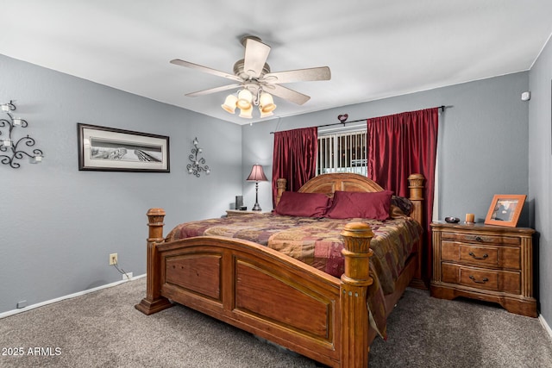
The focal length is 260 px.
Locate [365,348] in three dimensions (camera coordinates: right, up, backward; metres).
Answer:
(0.46, -0.85, -1.36)

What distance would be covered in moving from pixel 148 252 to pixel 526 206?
145 inches

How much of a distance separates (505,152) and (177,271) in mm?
3452

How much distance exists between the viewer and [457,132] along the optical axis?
301cm

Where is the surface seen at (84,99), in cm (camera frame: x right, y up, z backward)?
(-210, 93, -289)

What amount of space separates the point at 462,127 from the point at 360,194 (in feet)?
4.41

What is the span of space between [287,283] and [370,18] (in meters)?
1.90

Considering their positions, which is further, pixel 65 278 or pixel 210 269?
pixel 65 278

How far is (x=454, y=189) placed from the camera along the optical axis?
3031mm

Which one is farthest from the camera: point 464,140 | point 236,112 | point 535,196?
point 236,112

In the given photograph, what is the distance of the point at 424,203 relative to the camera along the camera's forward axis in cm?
314

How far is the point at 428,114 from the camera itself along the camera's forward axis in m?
3.15

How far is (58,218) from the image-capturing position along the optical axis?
2.68 m

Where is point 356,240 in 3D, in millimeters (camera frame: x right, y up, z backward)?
(404, -281, -1320)

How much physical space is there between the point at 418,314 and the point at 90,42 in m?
3.62

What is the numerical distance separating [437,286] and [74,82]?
14.2 ft

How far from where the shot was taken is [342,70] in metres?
2.70

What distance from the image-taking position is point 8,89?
2398 millimetres

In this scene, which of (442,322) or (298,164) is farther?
(298,164)

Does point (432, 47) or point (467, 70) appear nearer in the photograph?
point (432, 47)

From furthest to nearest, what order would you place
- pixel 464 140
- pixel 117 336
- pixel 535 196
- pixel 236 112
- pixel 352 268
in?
pixel 236 112 > pixel 464 140 > pixel 535 196 > pixel 117 336 > pixel 352 268

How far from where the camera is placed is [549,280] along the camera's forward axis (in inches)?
80.4

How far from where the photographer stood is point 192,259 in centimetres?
215
